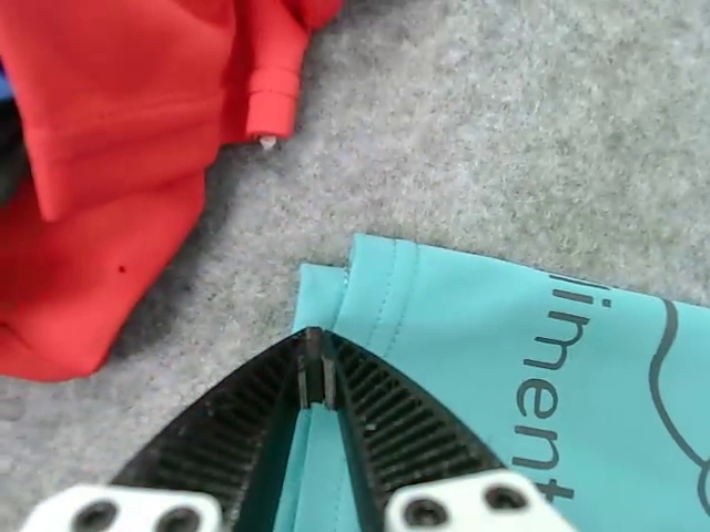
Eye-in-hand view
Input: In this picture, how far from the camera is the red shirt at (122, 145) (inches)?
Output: 4.2 in
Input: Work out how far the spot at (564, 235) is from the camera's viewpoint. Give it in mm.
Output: 164 mm
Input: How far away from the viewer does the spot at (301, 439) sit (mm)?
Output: 145 mm
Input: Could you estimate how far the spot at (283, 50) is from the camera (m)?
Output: 0.142 m
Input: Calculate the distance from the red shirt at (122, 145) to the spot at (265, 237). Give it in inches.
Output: 2.3 in
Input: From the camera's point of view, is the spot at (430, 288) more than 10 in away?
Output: No
